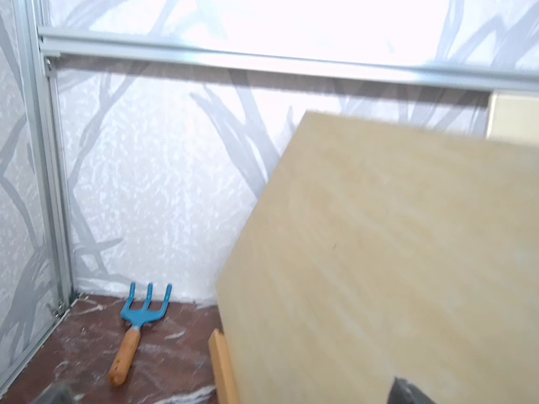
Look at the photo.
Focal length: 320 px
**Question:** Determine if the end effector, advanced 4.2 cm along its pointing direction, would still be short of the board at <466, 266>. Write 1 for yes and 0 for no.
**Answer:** 1

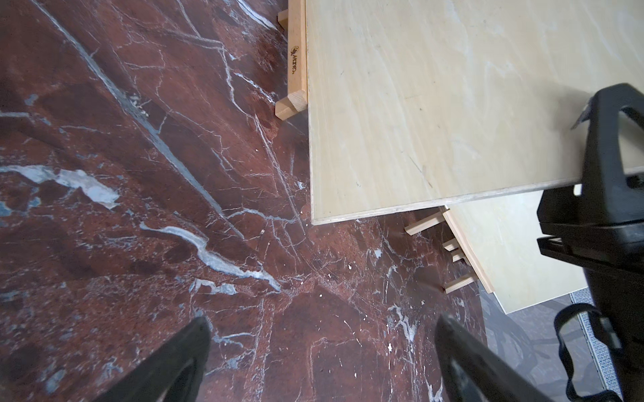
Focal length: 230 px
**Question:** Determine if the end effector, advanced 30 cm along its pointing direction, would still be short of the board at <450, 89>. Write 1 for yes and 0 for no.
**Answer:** 0

